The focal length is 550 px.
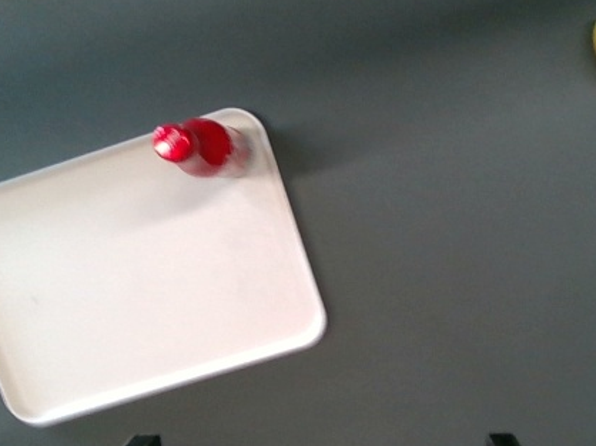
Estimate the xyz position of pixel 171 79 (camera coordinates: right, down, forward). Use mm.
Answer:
(-130, -150, 598)

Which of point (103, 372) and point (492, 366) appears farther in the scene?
point (103, 372)

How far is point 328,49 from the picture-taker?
1.903 ft

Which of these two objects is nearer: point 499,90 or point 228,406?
point 499,90

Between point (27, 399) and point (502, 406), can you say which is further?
point (27, 399)

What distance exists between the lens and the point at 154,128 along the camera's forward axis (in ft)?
1.98

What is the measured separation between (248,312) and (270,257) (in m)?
0.07

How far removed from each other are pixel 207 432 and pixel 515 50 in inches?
21.06

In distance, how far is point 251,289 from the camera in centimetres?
60.4

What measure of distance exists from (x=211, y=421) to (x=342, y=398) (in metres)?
0.15

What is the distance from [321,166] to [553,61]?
266 millimetres

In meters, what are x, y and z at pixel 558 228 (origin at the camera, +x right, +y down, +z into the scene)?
(0.280, 0.006, 0.568)

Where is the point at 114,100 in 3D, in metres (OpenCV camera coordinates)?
(-0.191, -0.128, 0.606)

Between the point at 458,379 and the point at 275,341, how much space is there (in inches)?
8.18

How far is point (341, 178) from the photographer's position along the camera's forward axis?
1.928 feet

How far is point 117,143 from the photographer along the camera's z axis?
0.61 m

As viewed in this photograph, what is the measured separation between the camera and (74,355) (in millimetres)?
629

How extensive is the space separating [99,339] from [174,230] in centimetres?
15.1

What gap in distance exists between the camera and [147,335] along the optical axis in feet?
2.03

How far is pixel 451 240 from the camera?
0.58 metres

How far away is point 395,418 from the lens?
60.0 cm
